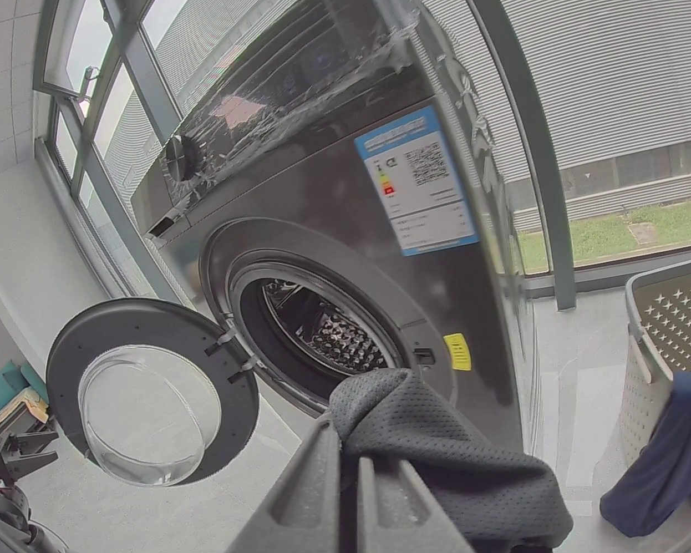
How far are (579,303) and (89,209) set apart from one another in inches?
173.83

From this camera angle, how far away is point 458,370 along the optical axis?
0.301m

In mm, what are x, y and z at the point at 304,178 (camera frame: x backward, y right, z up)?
(-257, -38, 90)

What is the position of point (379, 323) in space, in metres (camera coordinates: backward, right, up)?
(-0.335, 0.039, -0.055)

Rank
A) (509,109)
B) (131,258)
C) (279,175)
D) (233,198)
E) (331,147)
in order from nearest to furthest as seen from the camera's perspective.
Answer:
(331,147) < (279,175) < (233,198) < (509,109) < (131,258)

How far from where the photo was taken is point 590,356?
63.6cm

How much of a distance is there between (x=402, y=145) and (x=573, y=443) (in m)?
0.724

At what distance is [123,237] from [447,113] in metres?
3.048

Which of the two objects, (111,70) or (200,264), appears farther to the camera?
(111,70)

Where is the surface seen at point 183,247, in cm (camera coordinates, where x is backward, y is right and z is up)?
(-45.5, -28.0, 4.9)

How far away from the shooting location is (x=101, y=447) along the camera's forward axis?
0.434 metres

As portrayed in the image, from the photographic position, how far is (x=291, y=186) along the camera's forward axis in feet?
0.881

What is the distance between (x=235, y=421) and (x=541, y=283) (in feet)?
3.400

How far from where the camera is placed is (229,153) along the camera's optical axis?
0.270 metres

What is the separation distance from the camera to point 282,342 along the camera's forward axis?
1.915 ft

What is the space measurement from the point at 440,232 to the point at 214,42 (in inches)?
56.58

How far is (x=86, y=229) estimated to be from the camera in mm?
2825

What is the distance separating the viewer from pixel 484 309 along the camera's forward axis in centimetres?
24.4

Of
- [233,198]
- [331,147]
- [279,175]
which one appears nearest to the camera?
[331,147]

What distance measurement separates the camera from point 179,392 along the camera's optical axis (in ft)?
1.593

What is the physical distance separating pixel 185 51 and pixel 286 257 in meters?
1.492

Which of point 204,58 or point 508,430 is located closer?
point 508,430

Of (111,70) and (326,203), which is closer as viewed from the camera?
(326,203)
